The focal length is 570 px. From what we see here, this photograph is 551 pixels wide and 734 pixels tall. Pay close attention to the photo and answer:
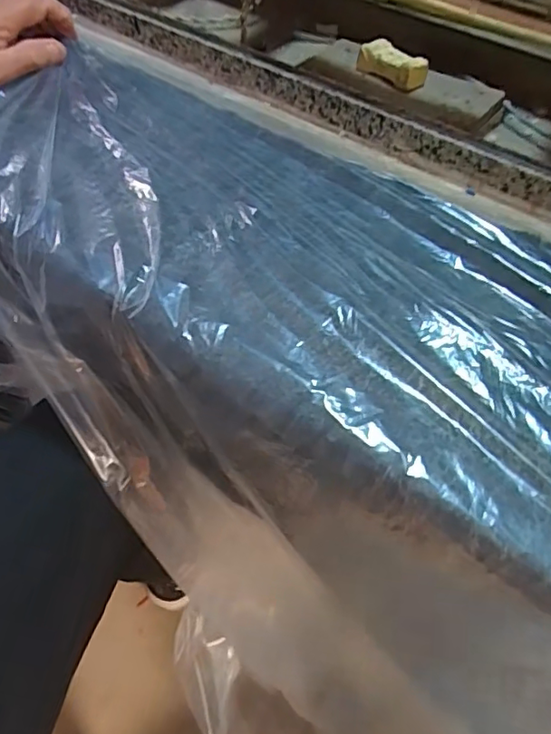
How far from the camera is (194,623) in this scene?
2.291 ft

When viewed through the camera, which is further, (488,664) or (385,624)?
(385,624)

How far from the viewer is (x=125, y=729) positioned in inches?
32.24

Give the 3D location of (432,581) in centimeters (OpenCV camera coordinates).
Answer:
(8.2, 11.2, 29.8)

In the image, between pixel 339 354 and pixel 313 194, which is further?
pixel 313 194

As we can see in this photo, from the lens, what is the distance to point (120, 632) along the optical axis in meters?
0.88

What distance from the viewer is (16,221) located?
352mm

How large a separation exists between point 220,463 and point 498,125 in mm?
327

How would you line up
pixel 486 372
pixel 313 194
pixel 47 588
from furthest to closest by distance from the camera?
pixel 47 588, pixel 313 194, pixel 486 372

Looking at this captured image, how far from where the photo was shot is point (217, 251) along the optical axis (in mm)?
340

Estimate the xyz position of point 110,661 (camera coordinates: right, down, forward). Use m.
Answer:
(-0.250, 0.446, 0.862)

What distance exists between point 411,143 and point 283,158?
0.09 meters

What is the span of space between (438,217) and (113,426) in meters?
0.26

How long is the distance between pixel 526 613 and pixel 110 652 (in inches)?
30.74

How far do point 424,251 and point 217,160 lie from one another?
156mm

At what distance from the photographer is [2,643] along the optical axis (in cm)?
40.6

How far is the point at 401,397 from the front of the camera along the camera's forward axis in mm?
282

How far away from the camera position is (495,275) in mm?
331

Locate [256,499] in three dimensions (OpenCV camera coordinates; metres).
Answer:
(-0.012, 0.082, 0.354)

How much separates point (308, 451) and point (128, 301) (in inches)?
5.25

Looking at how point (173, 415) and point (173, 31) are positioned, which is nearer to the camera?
point (173, 415)

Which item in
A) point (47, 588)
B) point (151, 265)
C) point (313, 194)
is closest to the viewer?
point (151, 265)

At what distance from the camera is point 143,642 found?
0.87 m
